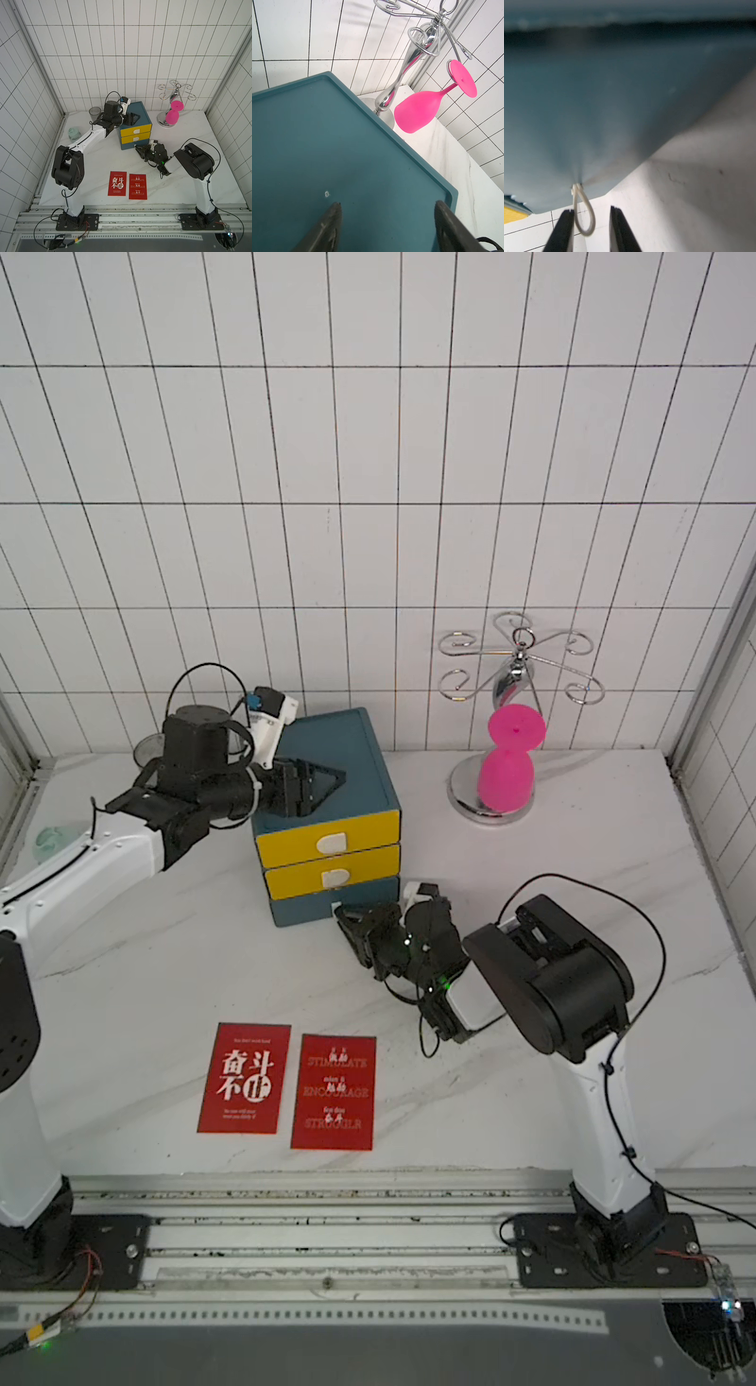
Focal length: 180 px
Distance of the spot at pixel (576, 251) from the lens? approximately 60 cm
For the log: distance between the spot at pixel (522, 237) and the spot at pixel (513, 233)? approximately 3 cm
Find the real distance, not the image one, between the spot at pixel (540, 245) and the spot at pixel (576, 251). approximately 12 cm
depth from camera for the spot at pixel (509, 246) approximately 52 cm
Camera-to-spot at pixel (528, 231) range? approximately 55 cm
Could you estimate how far the spot at pixel (522, 237) is from the camera? approximately 54 cm
how far is it the spot at pixel (509, 246) to the spot at pixel (528, 231) approximately 6 cm
